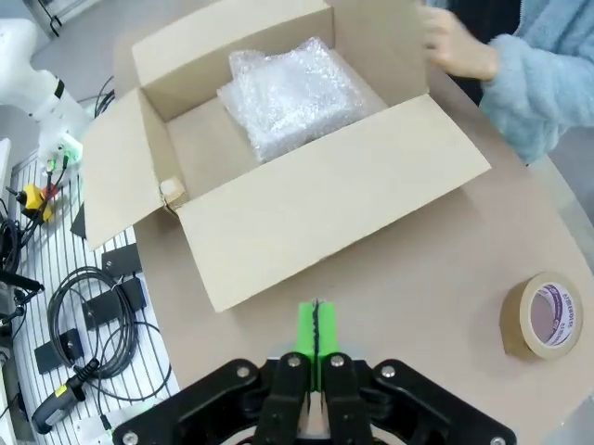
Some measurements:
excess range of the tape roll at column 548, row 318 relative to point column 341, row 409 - 26.8 centimeters
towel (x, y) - not in this picture
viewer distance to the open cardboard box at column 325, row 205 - 33.2 centimeters
